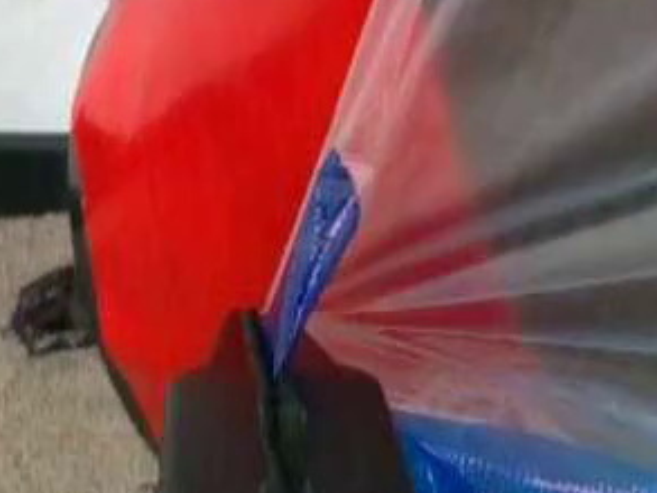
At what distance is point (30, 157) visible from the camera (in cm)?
44.7

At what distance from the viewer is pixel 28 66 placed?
1.372 ft

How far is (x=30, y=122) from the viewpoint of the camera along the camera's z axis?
1.443ft

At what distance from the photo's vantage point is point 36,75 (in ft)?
1.39
